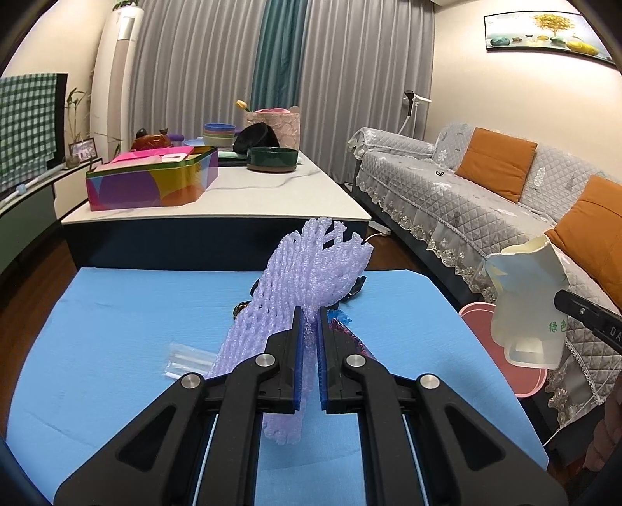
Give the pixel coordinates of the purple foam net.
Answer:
(311, 280)

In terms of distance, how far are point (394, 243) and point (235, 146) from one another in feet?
3.07

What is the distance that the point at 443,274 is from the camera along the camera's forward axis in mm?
851

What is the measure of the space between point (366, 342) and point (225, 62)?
224.8 centimetres

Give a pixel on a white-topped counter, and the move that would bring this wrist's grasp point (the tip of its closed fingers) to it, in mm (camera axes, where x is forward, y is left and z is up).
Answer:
(252, 190), offset (316, 115, 159)

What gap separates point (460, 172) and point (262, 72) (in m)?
1.73

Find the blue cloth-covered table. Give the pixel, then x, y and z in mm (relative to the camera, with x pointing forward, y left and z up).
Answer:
(116, 311), at (254, 281, -83)

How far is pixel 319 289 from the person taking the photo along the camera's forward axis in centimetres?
14.7

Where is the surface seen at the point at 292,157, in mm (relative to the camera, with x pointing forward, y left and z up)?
(613, 52, 263)

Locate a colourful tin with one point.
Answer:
(151, 181)

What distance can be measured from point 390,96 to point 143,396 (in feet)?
8.39

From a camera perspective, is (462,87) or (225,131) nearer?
(225,131)

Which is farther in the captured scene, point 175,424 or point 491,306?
point 491,306

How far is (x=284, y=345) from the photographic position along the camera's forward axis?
87 millimetres

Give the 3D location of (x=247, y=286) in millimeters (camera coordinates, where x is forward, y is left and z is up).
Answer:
(352, 96, -49)

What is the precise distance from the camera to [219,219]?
13.06 inches

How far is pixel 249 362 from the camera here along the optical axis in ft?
0.24

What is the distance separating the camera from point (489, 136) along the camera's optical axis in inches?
41.58

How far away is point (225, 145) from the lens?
0.73m

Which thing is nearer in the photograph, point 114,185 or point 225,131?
point 114,185

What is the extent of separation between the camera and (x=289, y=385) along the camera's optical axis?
6.6 cm
